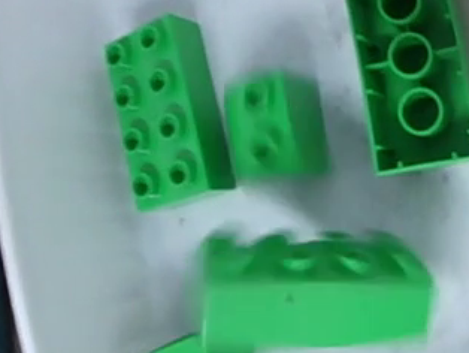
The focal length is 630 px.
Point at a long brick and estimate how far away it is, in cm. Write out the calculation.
Location: (318, 289)
Edges: (204, 295), (435, 290)
Size in pixels = √((435 - 204)² + (295 - 290)²) = 231 px
Real size ≈ 6.2 cm
Distance from the camera = focal length · real size / size in pixels = 630 · 6.2 / 231 = 16.9 cm
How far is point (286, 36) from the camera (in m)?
0.21
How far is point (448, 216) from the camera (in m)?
0.18
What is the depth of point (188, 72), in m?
0.21
